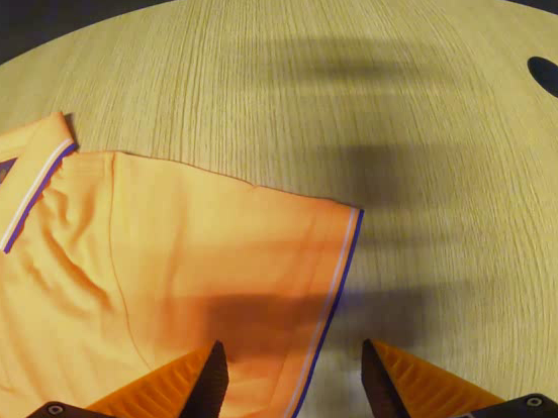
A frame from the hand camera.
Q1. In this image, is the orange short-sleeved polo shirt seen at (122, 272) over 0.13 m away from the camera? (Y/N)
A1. Y

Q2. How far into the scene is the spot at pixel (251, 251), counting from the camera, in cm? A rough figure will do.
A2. 17 cm

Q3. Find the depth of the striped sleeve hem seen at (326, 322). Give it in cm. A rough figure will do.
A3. 15 cm

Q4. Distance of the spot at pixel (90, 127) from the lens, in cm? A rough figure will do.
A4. 20 cm

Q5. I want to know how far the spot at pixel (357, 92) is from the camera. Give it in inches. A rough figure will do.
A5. 7 in

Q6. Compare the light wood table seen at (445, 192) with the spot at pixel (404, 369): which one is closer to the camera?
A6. the spot at pixel (404, 369)

